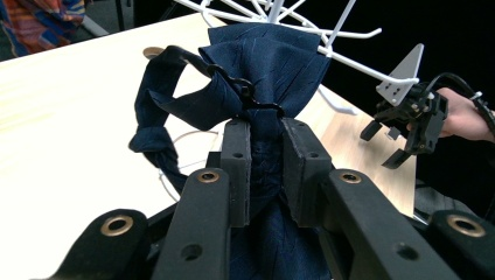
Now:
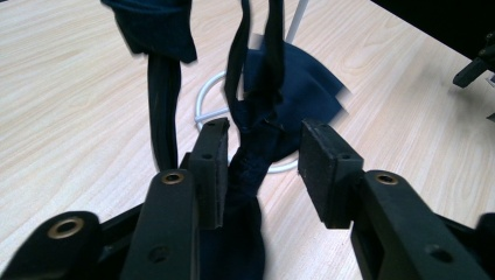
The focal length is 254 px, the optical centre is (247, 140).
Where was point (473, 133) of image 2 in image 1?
[377, 176]
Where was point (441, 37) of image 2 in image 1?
[355, 100]
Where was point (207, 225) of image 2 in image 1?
on the gripper
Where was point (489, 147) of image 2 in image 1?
[388, 185]
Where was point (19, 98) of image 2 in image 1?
out of view
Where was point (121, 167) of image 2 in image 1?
[95, 217]
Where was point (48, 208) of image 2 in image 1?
[24, 258]
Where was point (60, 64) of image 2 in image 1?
[36, 127]
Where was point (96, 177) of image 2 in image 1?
[71, 227]
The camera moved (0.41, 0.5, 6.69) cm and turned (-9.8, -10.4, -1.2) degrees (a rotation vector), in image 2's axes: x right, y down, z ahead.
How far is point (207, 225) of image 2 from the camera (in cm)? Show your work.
Match in image 1: it moves with the camera, so can't triangulate
Depth: about 8.3 cm
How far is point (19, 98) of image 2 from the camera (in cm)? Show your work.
Match in image 1: out of view, so can't triangulate
Depth: about 23.4 cm
